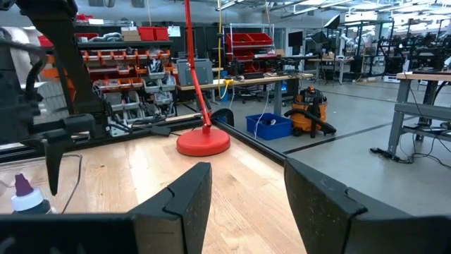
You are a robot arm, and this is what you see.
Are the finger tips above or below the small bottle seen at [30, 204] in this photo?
above
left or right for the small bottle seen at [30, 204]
left
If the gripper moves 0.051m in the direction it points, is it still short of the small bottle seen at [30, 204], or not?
yes
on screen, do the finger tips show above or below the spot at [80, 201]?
above
